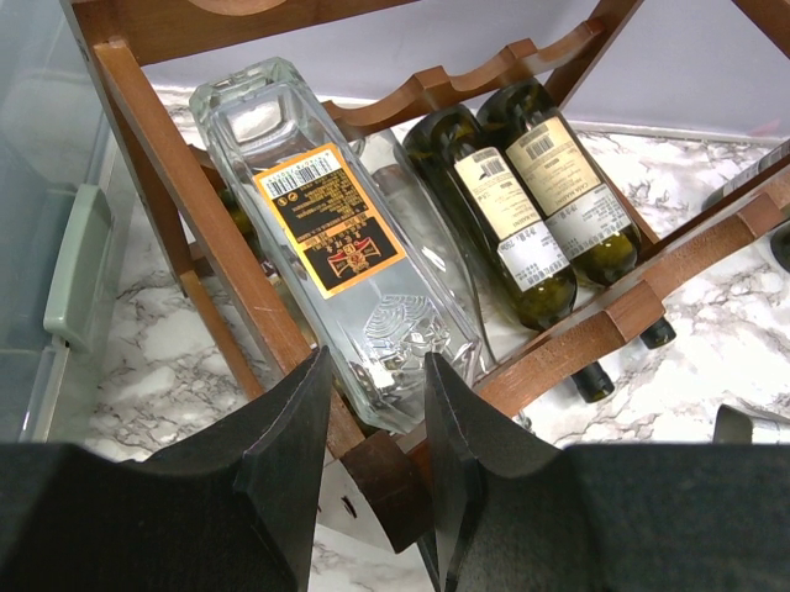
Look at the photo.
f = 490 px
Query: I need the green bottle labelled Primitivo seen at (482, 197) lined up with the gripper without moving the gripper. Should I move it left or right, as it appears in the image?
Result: Left.
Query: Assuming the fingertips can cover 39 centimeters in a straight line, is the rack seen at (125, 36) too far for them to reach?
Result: No.
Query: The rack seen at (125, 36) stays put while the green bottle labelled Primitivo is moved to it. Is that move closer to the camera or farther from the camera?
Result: Closer.
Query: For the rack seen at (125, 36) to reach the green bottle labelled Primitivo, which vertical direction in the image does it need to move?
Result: Down.
